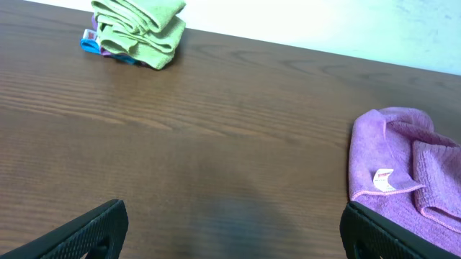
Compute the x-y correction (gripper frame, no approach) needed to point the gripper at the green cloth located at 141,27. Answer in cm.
Aligning the claw with the green cloth located at 141,27 in the gripper's frame takes 14.2cm left and 5.6cm up.

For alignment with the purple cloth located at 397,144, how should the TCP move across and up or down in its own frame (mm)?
It's 262mm right and 110mm down in the gripper's frame.

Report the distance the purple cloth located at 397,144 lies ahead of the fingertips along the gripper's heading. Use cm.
Estimated 24.9cm.

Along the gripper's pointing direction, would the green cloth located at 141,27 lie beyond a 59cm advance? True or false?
false

